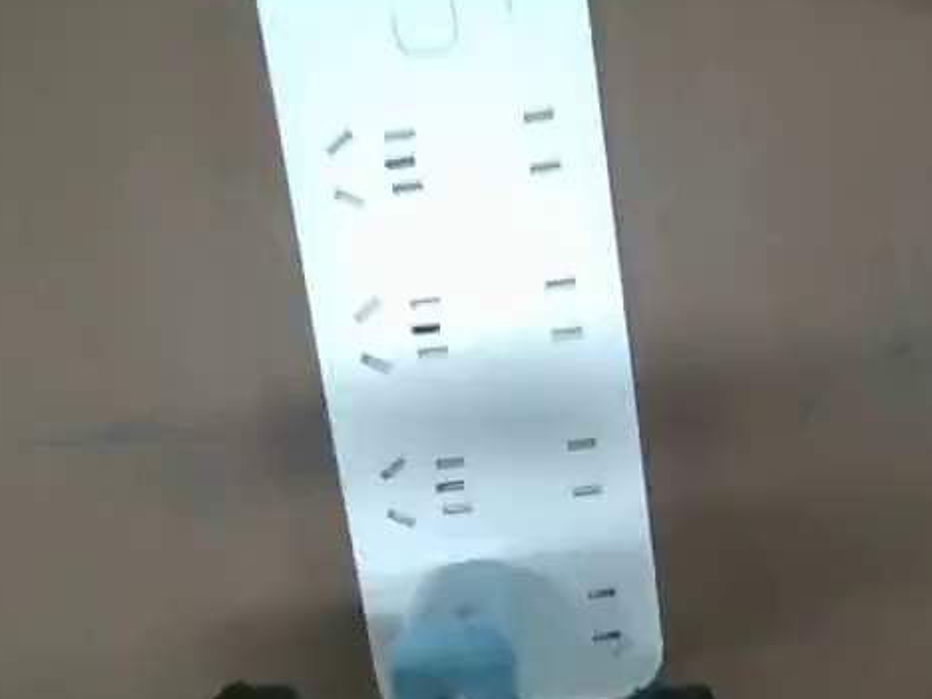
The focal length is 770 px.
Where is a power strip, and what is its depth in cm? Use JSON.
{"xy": [472, 385], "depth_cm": 20.2}
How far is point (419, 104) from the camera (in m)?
0.191
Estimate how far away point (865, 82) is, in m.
0.213
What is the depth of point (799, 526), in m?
0.234
